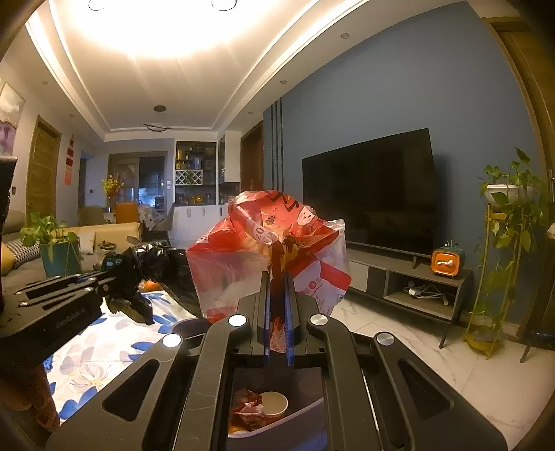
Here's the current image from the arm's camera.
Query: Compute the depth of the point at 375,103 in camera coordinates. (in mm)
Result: 1499
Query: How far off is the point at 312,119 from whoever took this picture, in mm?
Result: 2295
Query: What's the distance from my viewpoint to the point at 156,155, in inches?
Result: 169.7
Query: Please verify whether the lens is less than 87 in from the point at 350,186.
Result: Yes
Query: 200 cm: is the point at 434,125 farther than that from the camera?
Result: No
